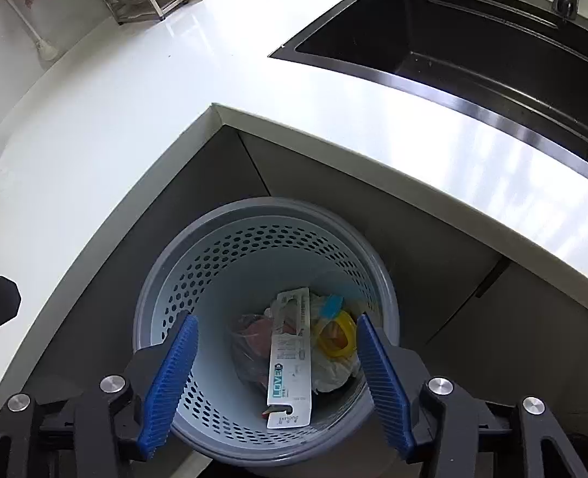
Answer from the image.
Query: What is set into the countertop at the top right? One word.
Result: Sink
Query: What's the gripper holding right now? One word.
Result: Nothing
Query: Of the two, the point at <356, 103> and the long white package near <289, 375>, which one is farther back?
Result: The long white package near <289, 375>
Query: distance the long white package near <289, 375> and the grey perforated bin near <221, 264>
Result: 164 millimeters
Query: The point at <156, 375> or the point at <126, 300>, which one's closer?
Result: The point at <156, 375>
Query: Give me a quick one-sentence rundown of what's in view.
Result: A two-fingered gripper with blue pads is over a round grey perforated bin holding some trash, beside a white L-shaped counter with a dark sink.
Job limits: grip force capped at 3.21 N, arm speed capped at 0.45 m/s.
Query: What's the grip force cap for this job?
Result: The grip force cap is 3.21 N.
